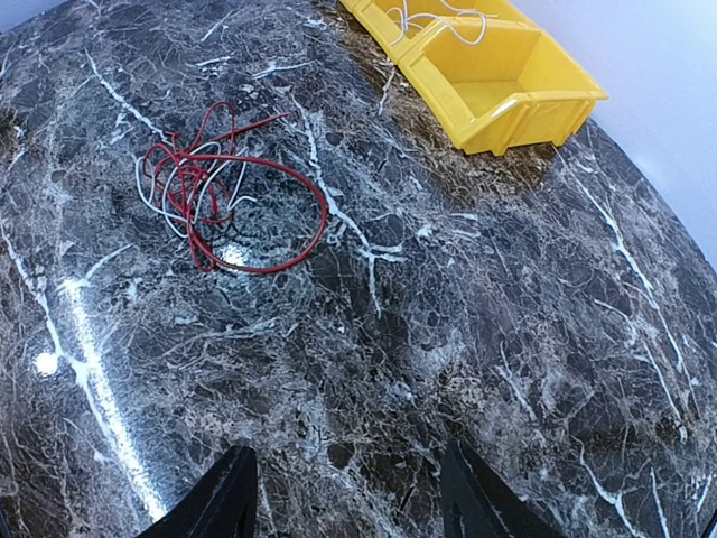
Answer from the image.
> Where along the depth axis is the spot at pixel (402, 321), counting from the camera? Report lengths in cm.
25.2 centimeters
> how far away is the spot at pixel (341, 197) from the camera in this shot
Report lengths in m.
0.291 meters
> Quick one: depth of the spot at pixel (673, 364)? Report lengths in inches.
10.2 inches
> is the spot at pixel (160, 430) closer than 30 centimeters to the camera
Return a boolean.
True
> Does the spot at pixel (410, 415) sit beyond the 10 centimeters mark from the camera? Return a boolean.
True
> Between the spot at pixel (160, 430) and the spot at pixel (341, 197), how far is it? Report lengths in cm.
20.9 centimeters
